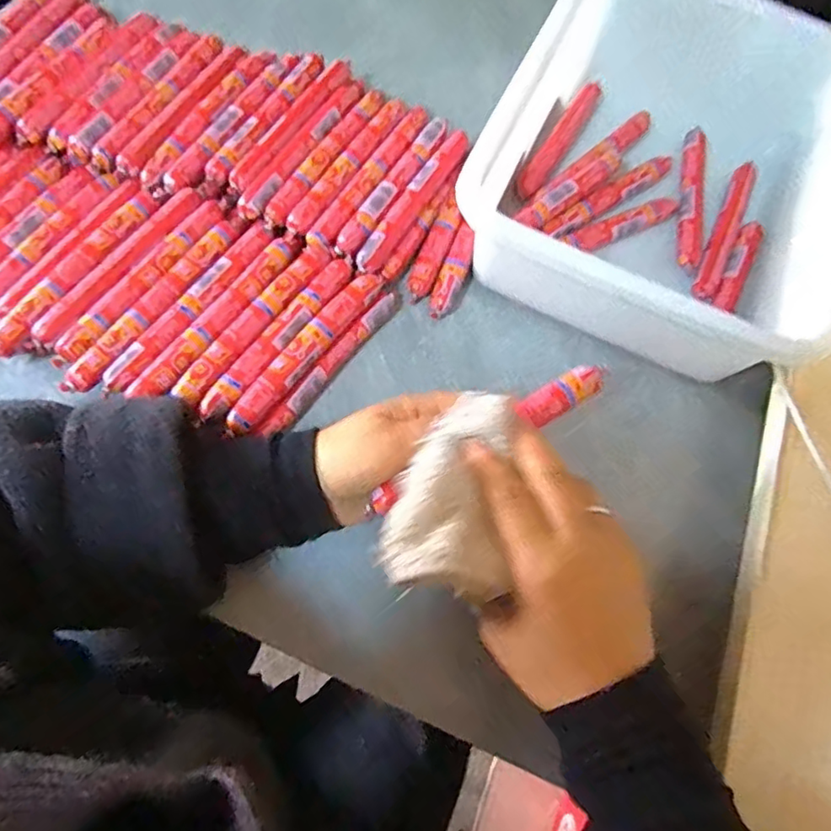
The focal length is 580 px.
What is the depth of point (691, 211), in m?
0.49
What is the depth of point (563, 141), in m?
0.50
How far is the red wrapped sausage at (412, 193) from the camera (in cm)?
46.2
